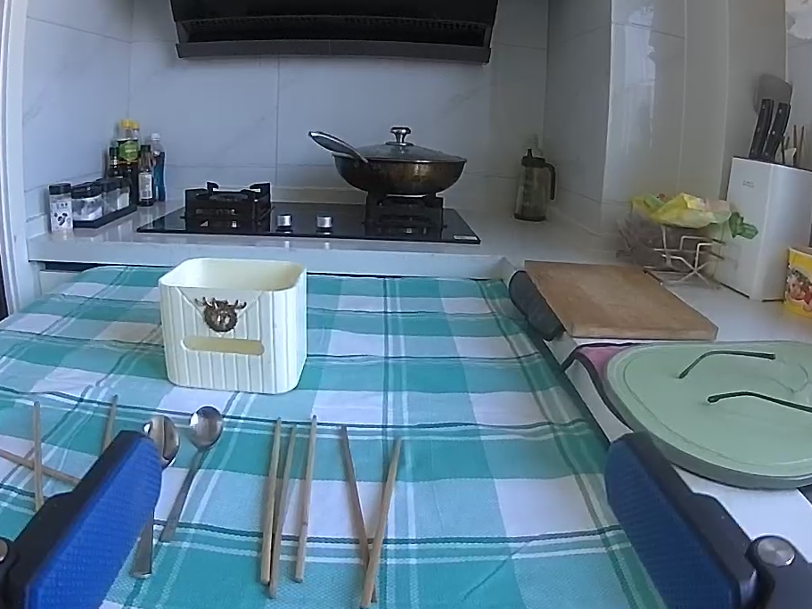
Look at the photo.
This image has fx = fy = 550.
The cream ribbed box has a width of 16.8 cm.
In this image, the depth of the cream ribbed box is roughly 58.7 cm.
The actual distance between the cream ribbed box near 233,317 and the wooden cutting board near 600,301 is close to 48.9 cm.
